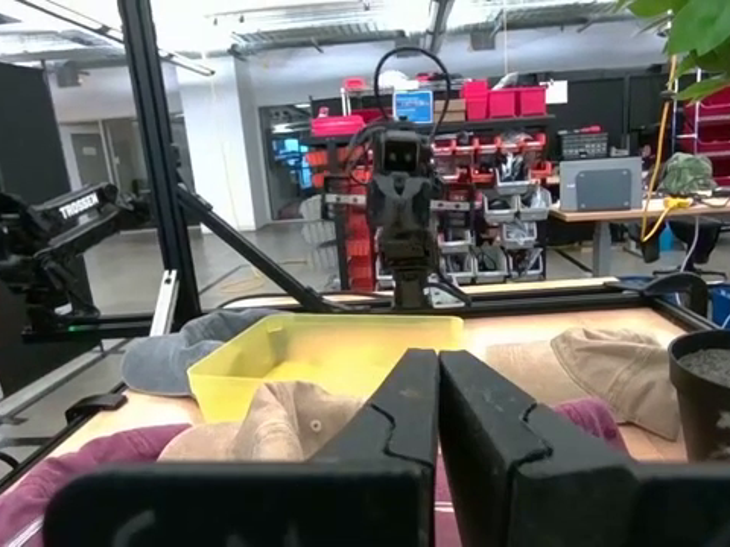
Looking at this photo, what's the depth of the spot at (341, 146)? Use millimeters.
2669 millimeters
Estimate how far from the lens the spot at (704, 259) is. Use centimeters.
296.0 centimeters
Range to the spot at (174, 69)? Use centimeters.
528.3 centimeters
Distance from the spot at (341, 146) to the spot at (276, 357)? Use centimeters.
217.3 centimeters
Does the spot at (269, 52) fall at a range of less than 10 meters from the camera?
yes
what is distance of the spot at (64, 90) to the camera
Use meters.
4.704 meters
